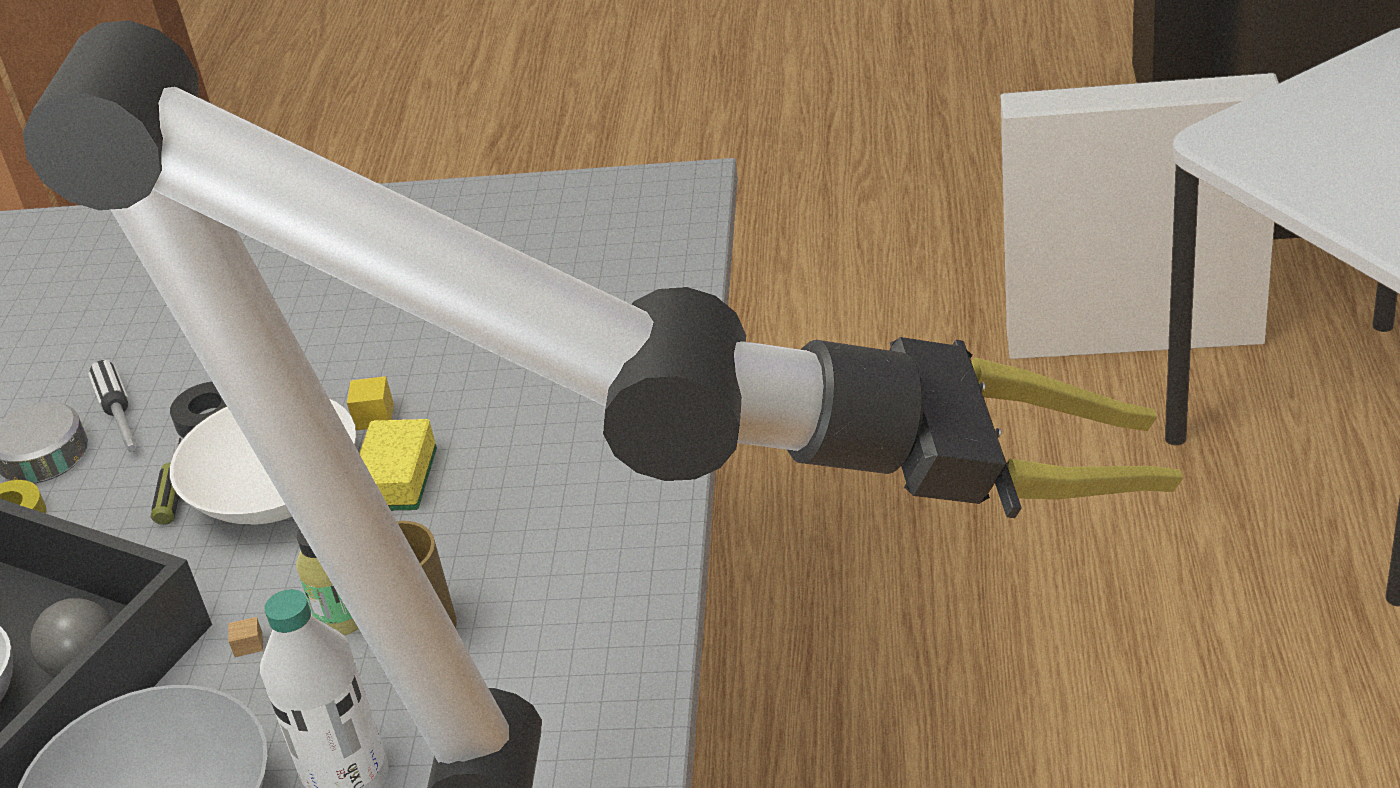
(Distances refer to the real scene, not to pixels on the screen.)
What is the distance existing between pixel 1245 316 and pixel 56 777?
1773mm

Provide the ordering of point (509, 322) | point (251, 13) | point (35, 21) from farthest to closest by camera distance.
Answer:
point (251, 13), point (35, 21), point (509, 322)

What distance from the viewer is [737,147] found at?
3.263 meters

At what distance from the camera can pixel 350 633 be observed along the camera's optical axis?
5.182ft

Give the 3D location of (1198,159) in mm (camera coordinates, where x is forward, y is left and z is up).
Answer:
(2243, -580, 273)

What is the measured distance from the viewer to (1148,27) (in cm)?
305.8

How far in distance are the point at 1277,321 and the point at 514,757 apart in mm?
1773

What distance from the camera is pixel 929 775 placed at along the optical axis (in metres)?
2.164

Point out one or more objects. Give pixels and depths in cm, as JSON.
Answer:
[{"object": "screwdriver", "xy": [165, 495], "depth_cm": 171.5}, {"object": "ball", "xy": [65, 632], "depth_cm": 152.9}]

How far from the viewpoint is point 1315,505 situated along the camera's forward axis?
2.426 m

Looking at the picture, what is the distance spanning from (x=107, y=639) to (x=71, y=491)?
312 mm

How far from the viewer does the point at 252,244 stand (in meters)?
2.064

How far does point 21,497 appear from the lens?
175.0cm

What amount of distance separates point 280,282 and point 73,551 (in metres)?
0.462

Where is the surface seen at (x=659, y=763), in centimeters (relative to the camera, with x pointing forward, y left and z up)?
(143.2, 3.0, -27.4)

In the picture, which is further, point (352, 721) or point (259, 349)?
point (352, 721)

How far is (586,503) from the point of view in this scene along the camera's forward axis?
1.671m

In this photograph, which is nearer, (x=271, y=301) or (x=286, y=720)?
(x=271, y=301)
